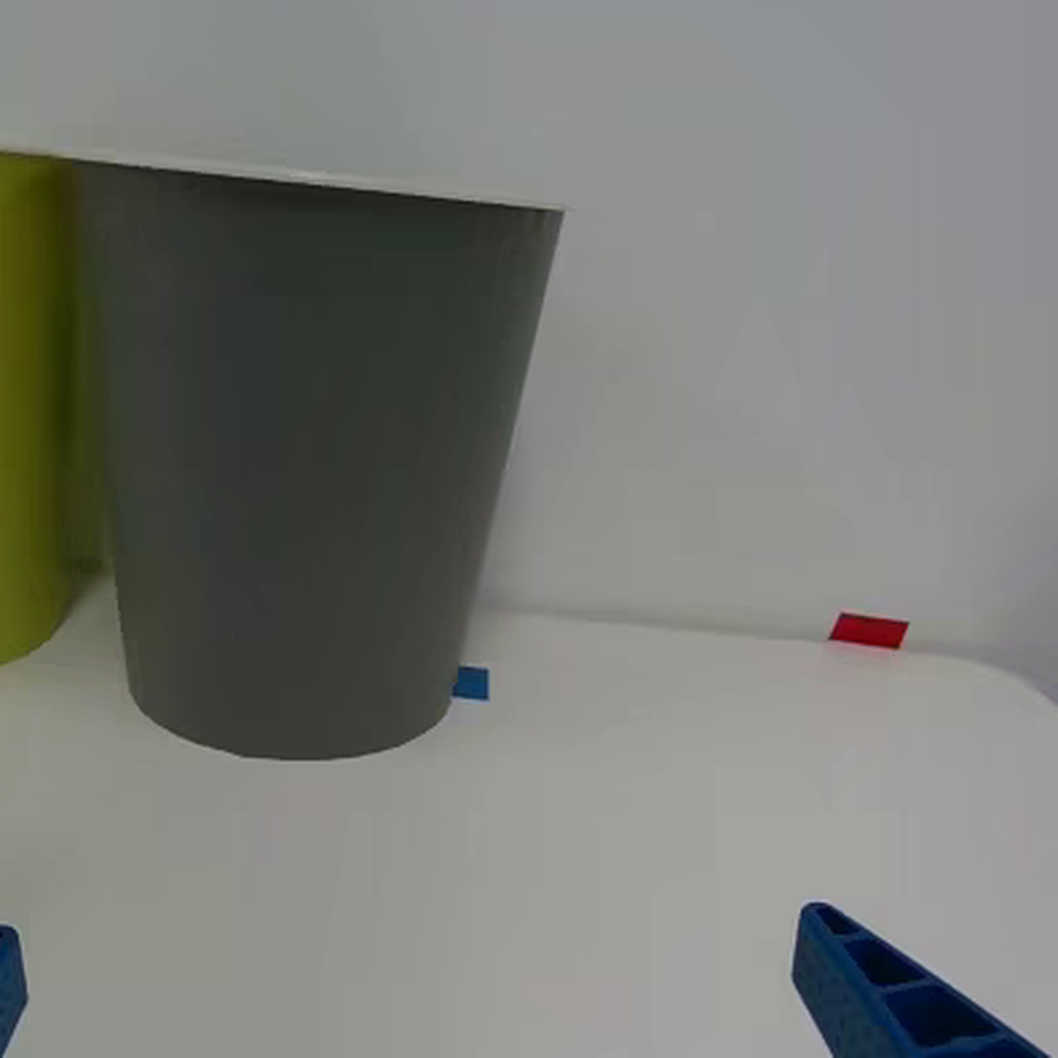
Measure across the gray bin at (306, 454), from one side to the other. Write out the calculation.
Physical size ≈ 16.2 cm
Opposite edges: (109, 452), (498, 492)
Size in the image = √((498 − 109)² + (492 − 452)²) = 391 px
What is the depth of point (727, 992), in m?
0.341
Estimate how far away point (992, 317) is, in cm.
57.0
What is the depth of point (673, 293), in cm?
56.5
